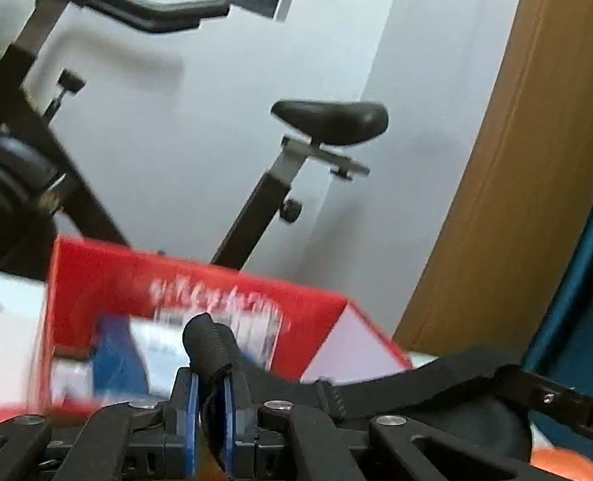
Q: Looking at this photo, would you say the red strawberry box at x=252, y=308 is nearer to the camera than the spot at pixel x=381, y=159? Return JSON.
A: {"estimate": true}
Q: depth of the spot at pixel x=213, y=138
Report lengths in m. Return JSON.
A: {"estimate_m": 1.289}
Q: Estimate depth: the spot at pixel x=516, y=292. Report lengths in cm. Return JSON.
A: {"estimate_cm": 95.8}
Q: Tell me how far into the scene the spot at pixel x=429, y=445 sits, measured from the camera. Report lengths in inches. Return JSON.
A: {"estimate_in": 3.4}
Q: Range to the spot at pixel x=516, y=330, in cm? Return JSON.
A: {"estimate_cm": 99.8}
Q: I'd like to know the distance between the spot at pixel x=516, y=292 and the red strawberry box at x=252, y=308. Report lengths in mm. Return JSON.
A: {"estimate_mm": 662}
